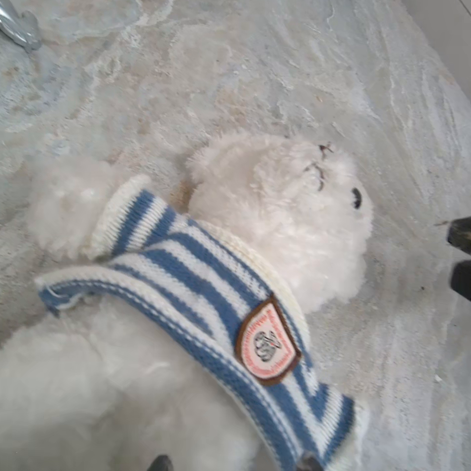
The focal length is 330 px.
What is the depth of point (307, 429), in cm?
15.2
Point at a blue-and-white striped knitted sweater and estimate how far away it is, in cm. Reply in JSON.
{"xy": [171, 270], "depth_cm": 14.4}
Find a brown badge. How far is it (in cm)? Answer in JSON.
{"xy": [267, 350], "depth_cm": 14.8}
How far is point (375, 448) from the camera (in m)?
0.25
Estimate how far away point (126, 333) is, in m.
0.14
